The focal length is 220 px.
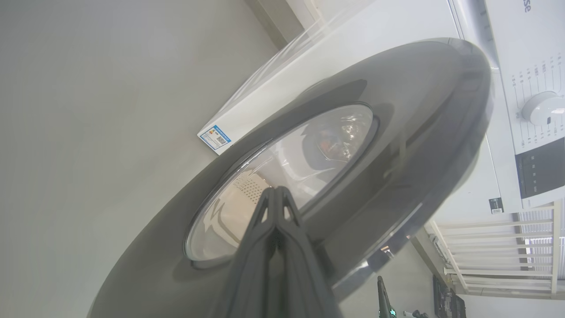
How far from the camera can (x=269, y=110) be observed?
536 millimetres

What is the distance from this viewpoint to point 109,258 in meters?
0.473

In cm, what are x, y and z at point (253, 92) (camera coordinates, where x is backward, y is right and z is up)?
(-52.5, -7.0, 14.6)

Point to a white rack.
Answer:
(499, 252)

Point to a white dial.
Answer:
(540, 107)

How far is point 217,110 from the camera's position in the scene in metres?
0.780

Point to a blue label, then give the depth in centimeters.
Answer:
(214,139), 71.6 centimeters

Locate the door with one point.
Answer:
[419, 110]

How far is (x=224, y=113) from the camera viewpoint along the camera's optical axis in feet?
2.023

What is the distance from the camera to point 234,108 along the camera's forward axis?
0.583 metres

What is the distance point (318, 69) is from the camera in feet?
1.399

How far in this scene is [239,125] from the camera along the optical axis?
0.623m

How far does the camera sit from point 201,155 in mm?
698
